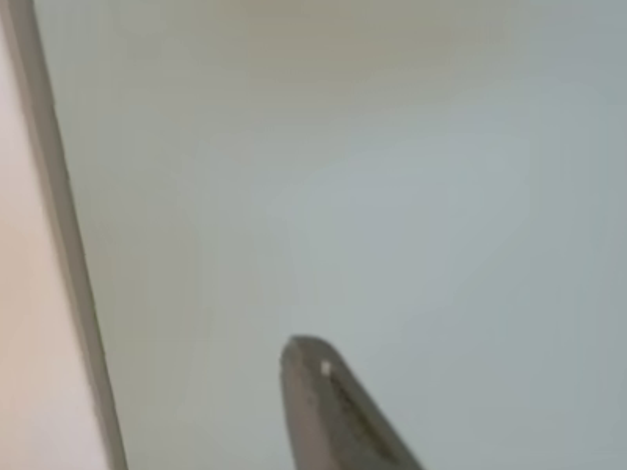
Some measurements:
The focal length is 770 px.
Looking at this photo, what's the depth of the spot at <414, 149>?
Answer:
30.8cm
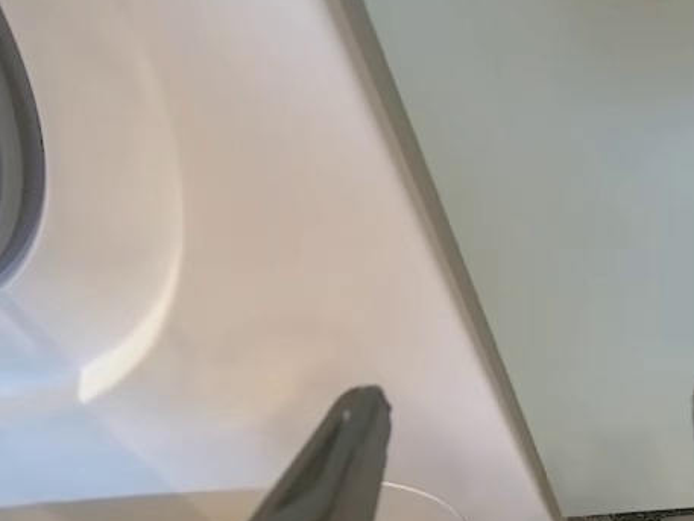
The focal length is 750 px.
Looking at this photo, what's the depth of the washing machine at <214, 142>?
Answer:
31.3cm
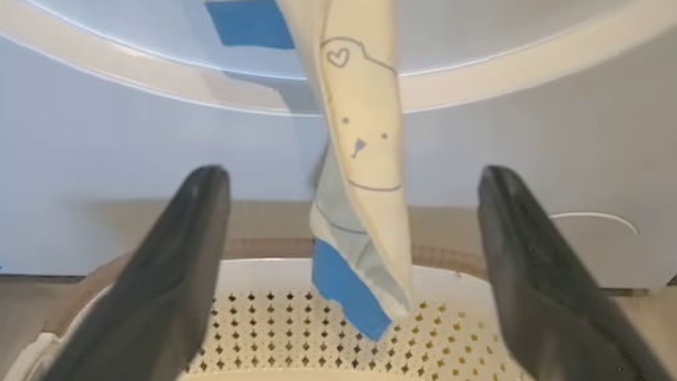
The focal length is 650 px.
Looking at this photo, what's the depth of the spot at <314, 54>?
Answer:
27.0cm
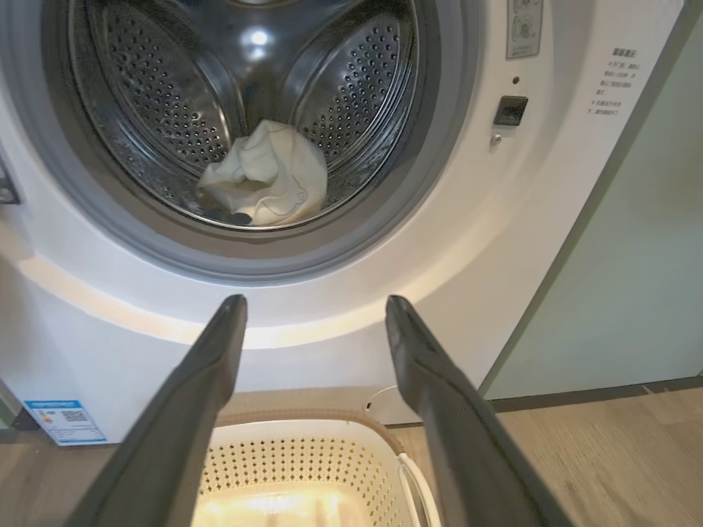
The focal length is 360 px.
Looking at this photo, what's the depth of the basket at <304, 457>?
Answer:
46.1cm
